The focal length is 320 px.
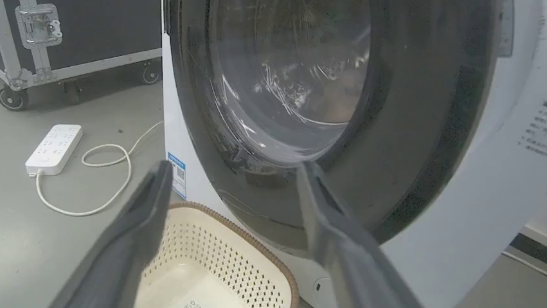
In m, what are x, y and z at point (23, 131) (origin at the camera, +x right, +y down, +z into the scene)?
(-0.867, -0.079, 0.966)

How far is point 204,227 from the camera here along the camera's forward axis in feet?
1.997

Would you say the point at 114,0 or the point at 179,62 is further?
the point at 114,0

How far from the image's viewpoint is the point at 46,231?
0.658 metres

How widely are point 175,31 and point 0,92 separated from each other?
990 millimetres

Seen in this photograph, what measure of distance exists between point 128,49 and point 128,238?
52.31 inches

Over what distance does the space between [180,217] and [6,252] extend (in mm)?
407

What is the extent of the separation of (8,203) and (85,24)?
66.0 centimetres

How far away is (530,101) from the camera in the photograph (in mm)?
303

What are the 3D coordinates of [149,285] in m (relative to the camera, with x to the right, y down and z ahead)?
(-0.248, 0.264, 0.598)

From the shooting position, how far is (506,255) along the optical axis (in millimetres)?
852

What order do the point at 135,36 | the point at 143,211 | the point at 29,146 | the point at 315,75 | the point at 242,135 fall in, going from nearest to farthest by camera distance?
the point at 143,211 < the point at 315,75 < the point at 242,135 < the point at 29,146 < the point at 135,36

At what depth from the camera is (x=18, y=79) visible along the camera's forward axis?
903 mm

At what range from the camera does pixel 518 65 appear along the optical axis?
1.016 feet

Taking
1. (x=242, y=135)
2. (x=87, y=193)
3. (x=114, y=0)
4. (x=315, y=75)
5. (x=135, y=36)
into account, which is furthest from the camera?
(x=135, y=36)

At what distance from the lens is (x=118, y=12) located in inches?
42.95

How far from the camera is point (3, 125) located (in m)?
0.972

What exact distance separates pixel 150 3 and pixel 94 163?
700 mm

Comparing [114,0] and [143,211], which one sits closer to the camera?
[143,211]

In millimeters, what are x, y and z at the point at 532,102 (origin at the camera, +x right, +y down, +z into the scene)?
(226, -45, 303)

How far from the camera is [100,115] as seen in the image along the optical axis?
1.130 meters

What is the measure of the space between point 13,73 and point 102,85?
473mm
